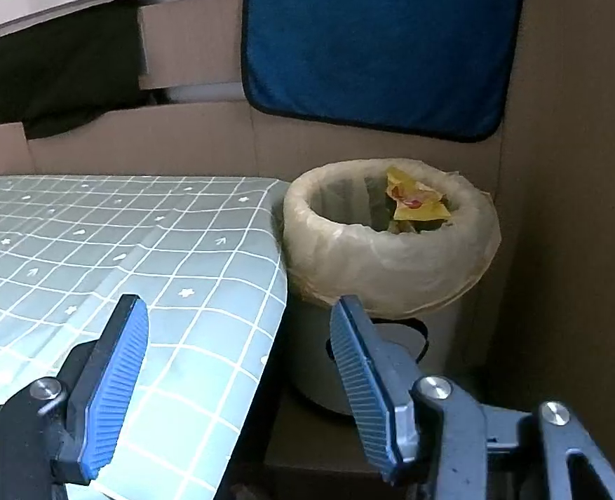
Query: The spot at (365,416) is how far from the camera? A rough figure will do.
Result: 0.09 meters
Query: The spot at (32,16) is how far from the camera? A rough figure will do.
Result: 0.53 meters
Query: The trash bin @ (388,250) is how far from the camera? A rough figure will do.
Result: 0.40 meters
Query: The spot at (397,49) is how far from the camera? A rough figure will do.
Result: 0.51 meters
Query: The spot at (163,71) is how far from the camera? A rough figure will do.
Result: 0.58 meters
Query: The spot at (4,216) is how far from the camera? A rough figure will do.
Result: 0.54 meters
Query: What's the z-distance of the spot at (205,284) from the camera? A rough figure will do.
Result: 0.39 meters
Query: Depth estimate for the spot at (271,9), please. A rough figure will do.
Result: 0.50 meters
